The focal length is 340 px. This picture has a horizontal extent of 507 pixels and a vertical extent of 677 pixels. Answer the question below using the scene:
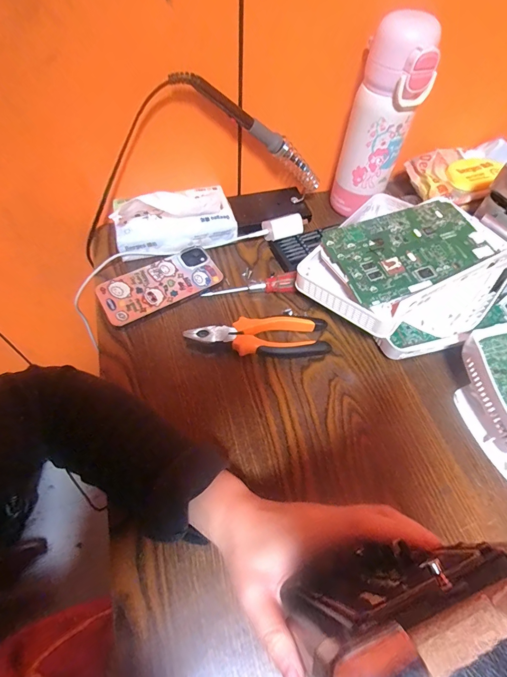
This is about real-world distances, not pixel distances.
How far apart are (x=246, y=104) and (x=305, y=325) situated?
275 mm

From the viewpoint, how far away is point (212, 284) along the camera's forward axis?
1.414 feet

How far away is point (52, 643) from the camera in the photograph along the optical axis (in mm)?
391

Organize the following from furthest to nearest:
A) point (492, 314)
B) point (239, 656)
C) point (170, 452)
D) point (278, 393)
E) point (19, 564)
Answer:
point (19, 564)
point (492, 314)
point (278, 393)
point (170, 452)
point (239, 656)

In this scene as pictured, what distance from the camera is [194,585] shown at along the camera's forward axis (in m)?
0.272

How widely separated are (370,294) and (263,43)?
0.995ft

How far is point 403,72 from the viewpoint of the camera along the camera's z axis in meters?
0.351

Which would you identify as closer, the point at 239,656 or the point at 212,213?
the point at 239,656

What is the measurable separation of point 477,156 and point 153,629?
711 mm

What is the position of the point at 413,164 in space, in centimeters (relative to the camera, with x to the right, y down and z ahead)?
(23.1, -25.1, 49.7)

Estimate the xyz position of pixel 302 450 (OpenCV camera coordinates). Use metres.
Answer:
(0.047, 0.108, 0.332)

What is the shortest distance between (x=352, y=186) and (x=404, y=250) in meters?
0.152

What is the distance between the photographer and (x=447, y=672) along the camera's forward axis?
0.291 feet

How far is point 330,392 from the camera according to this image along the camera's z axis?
1.197ft

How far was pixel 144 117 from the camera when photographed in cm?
38.1

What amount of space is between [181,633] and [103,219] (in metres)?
0.459

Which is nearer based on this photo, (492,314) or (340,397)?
(340,397)

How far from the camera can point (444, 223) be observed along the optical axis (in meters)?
0.385

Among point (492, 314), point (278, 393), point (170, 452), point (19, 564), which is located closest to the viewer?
point (170, 452)

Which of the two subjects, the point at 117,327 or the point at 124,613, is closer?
the point at 124,613

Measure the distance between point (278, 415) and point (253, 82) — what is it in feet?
1.256

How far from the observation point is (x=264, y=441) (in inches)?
13.18

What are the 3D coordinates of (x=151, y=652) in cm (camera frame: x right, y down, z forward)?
(-7.4, 22.7, 25.0)
